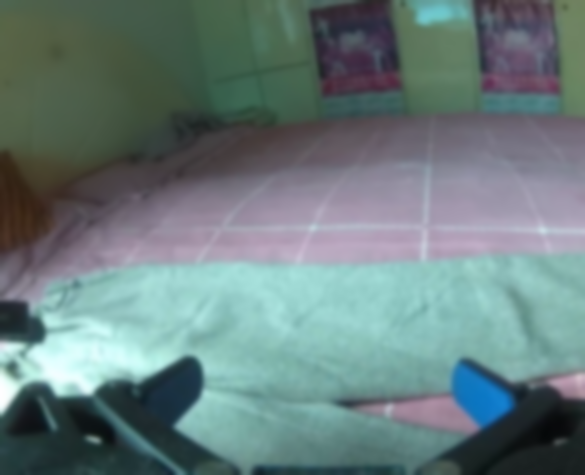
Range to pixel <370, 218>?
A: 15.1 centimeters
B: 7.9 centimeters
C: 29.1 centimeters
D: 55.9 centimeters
D: 55.9 centimeters
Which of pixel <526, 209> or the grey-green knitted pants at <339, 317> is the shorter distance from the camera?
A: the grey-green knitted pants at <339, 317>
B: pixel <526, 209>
A: the grey-green knitted pants at <339, 317>
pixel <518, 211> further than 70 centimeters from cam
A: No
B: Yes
A: No
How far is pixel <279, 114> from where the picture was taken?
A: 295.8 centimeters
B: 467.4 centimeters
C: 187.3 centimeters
C: 187.3 centimeters
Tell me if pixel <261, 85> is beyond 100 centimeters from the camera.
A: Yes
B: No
A: Yes
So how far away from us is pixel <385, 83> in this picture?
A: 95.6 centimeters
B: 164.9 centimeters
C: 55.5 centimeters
B: 164.9 centimeters
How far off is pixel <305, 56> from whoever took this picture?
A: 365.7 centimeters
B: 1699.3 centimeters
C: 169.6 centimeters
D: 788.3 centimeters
C: 169.6 centimeters
